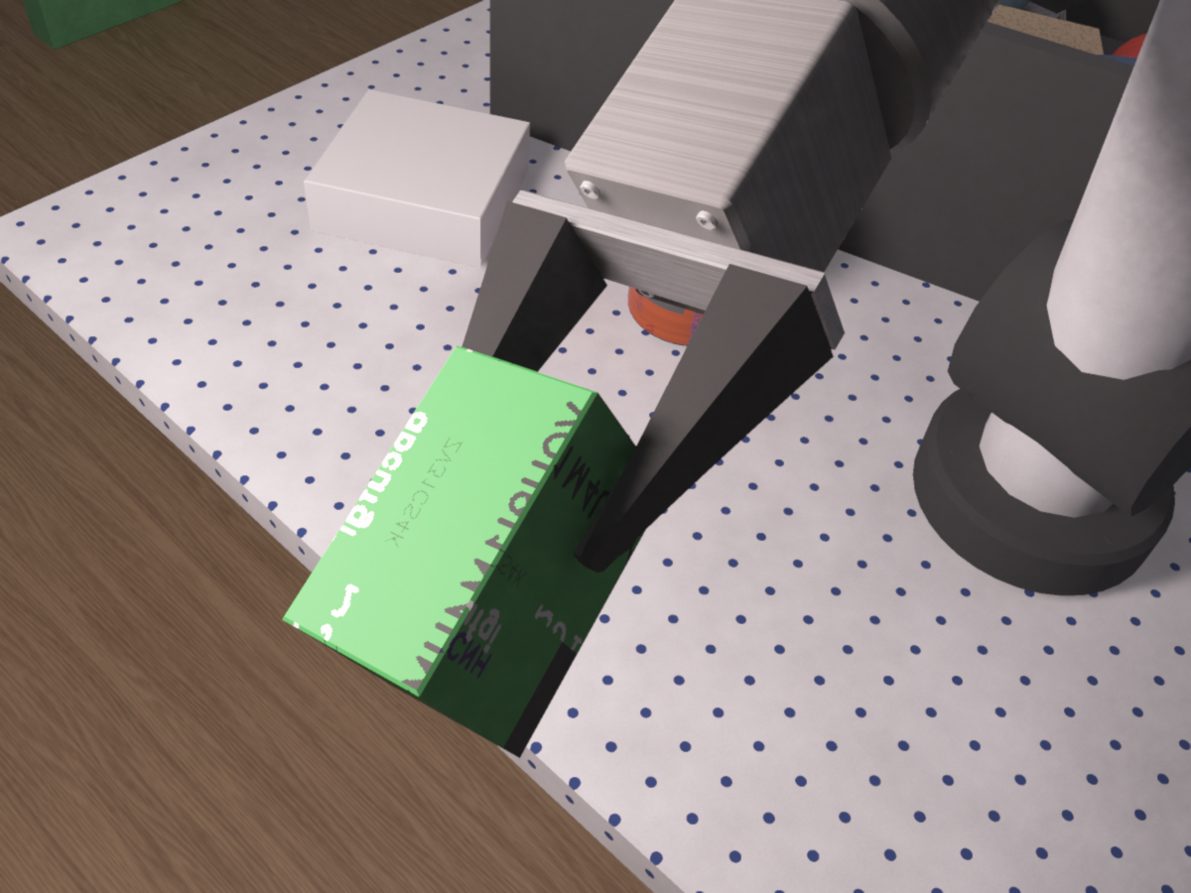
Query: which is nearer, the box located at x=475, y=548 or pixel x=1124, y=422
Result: The box located at x=475, y=548.
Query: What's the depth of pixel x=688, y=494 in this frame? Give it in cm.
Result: Roughly 62.3 cm.
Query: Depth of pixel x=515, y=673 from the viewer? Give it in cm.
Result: Roughly 25.2 cm.
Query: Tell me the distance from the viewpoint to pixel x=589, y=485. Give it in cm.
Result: Roughly 25.4 cm.
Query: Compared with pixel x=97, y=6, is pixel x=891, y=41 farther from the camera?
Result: No.
